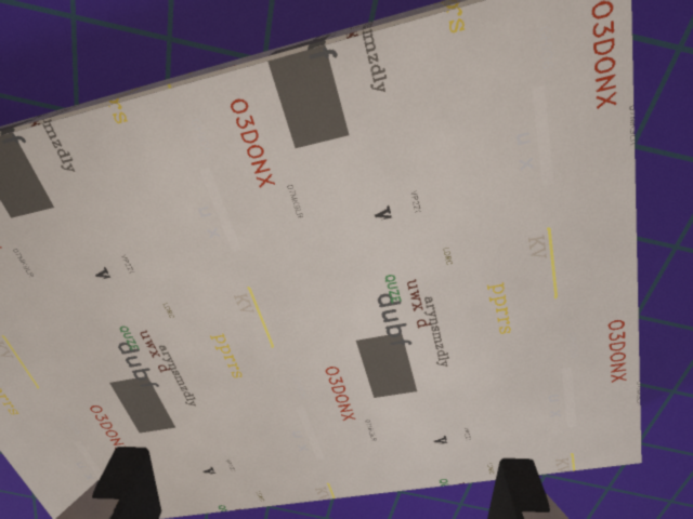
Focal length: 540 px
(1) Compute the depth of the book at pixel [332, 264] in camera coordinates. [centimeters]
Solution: Its depth is about 16.0 centimeters.
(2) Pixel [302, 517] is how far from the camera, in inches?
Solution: Roughly 9.8 inches.
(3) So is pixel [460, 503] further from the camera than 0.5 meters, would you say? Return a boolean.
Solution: false
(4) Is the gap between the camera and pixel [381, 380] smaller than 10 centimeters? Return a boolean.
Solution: false
